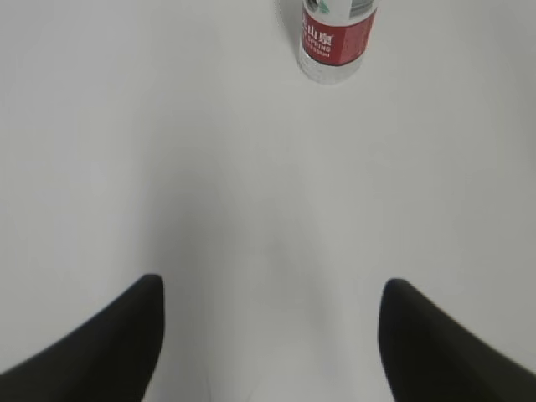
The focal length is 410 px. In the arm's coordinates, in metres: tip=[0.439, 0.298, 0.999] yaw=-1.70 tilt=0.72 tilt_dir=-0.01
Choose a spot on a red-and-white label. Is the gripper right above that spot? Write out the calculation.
Red-and-white label: at (332, 45)
Going straight down, the gripper lands at: (301, 327)
Gap right in the image ≈ 0.032 m
Gap up in the image ≈ 0.226 m
Image right, in the arm's axes = (cos(yaw), sin(yaw)) = (cos(-1.70), sin(-1.70)) = (-0.129, -0.992)
Image up, in the arm's axes = (-sin(yaw), cos(yaw)) = (0.992, -0.129)
Move = gap right × image right + gap up × image up = 0.032 × (-0.129, -0.992) + 0.226 × (0.992, -0.129) = (0.220, -0.061) m
New position = tip + move = (0.439, 0.298) + (0.220, -0.061) = (0.659, 0.237) m
Distance to move = √(0.220² + (-0.061)²) = 0.228 m
Lined up (within 0.02 m)? 0.228 ≥ 0.02, so no
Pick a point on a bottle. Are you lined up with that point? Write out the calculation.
Bottle: at (336, 25)
Going straight down, the gripper lands at: (301, 327)
Gap right in the image ≈ 0.034 m
Gap up in the image ≈ 0.225 m
Image right, in the arm's axes = (cos(yaw), sin(yaw)) = (cos(-1.70), sin(-1.70)) = (-0.129, -0.992)
Image up, in the arm's axes = (-sin(yaw), cos(yaw)) = (0.992, -0.129)
Move = gap right × image right + gap up × image up = 0.034 × (-0.129, -0.992) + 0.225 × (0.992, -0.129) = (0.219, -0.063) m
New position = tip + move = (0.439, 0.298) + (0.219, -0.063) = (0.658, 0.235) m
Distance to move = √(0.219² + (-0.063)²) = 0.228 m
Lined up (within 0.02 m)? 0.228 ≥ 0.02, so no
